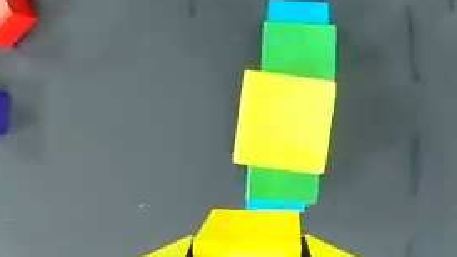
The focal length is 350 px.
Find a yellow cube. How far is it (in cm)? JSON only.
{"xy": [286, 109], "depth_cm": 11.0}
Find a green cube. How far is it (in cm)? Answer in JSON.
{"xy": [296, 49], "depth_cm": 13.9}
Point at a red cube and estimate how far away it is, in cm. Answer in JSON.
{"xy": [4, 15], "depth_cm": 16.7}
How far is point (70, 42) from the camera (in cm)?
19.7
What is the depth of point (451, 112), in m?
0.197
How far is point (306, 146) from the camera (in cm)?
11.0
